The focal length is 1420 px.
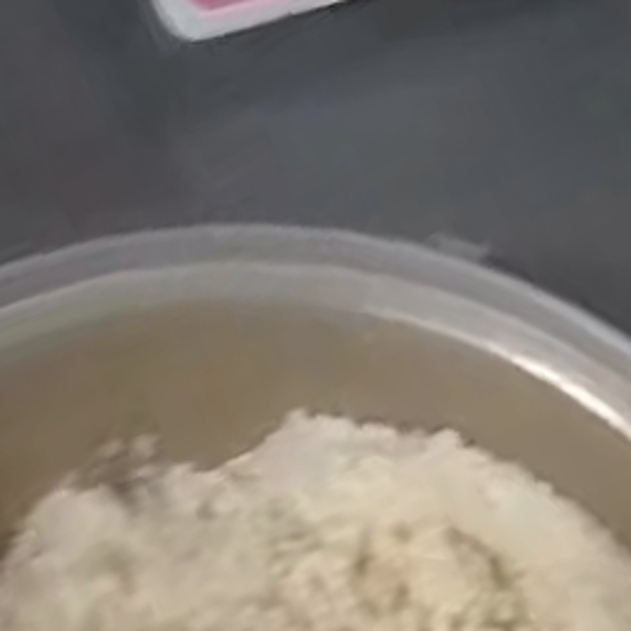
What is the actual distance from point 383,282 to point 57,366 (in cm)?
14.4

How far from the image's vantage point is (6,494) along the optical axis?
0.65 m

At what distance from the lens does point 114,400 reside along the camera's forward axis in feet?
2.12

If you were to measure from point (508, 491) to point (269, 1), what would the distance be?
1.300 feet

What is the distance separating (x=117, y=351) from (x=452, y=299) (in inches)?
5.81

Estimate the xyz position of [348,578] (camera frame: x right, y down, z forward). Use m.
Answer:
(0.015, 0.113, 0.628)

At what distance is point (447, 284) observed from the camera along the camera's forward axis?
595mm

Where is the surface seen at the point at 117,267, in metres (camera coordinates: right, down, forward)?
(-0.083, -0.021, 0.603)

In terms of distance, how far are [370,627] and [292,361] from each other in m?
0.12

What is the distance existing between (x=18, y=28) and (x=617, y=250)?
548mm

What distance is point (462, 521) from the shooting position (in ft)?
2.13

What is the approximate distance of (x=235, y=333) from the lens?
0.63m

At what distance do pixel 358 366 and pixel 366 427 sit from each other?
1.43 inches

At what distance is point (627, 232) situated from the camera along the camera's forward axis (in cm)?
92.4

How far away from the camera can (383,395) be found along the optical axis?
64.5cm

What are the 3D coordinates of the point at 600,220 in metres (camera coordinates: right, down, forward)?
(0.190, -0.063, 0.936)

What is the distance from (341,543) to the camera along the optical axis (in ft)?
2.10

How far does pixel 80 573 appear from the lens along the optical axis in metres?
0.66
